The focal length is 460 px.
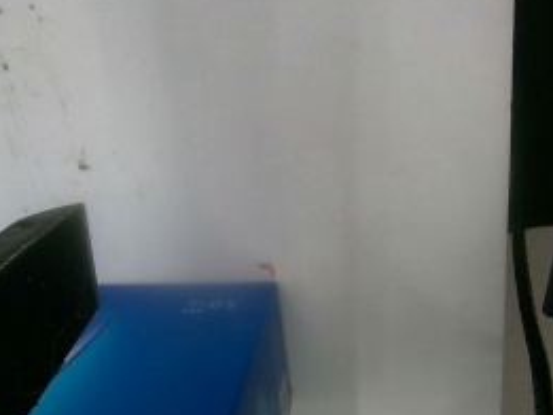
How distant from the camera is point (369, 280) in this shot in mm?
294

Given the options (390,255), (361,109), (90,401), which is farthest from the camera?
(390,255)

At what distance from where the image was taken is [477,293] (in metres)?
0.286

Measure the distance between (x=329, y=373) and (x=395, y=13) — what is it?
0.234 meters

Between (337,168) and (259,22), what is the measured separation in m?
0.094

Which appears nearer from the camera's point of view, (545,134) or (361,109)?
(361,109)

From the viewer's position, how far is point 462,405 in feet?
1.032

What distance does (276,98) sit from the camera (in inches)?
10.45

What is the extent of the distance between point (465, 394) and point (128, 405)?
0.225 meters

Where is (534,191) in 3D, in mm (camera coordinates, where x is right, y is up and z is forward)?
(201, 12, 357)

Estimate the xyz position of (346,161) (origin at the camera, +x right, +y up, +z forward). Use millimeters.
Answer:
(41, 27, 271)

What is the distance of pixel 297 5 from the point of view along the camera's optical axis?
24.8cm

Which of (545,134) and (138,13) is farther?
(545,134)

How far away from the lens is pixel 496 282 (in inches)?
11.10

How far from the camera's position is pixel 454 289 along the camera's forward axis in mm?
287

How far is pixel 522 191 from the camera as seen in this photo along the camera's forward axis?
35.9 cm

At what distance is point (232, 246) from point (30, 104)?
15.6 centimetres
